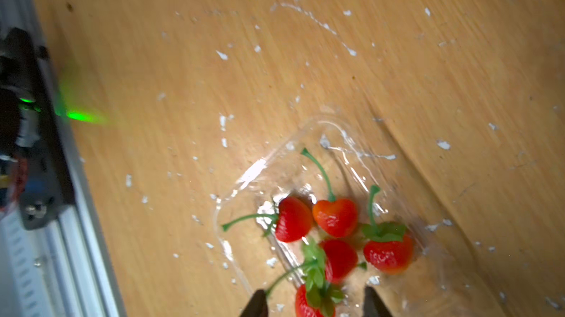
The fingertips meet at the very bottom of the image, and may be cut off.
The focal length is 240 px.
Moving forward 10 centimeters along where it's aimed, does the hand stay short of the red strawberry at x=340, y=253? Nope
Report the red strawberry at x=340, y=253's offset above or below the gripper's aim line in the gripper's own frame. Down by 2.1 centimeters
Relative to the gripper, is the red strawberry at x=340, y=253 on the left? Nope
